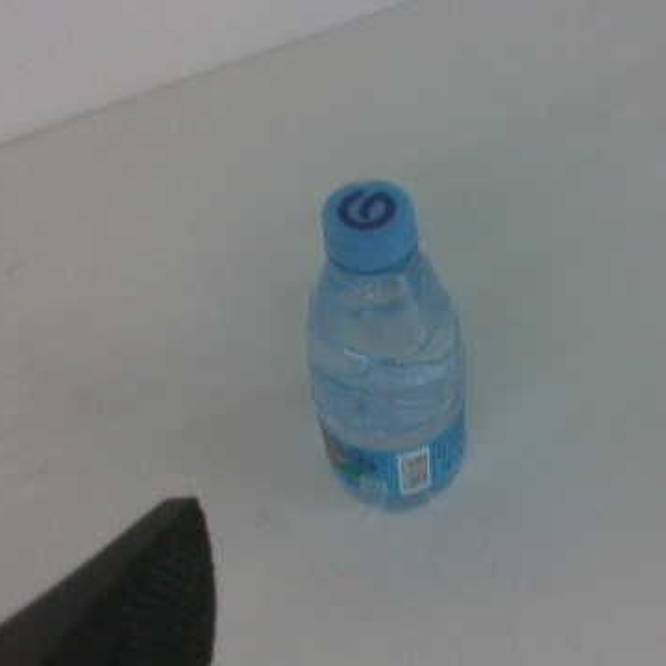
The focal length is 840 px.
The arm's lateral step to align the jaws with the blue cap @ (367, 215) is 3.1 cm to the left.
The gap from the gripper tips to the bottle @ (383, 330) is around 17.9 cm.
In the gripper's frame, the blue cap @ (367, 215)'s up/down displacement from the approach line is 0.9 cm up.
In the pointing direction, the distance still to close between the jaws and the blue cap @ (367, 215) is 17.4 cm.
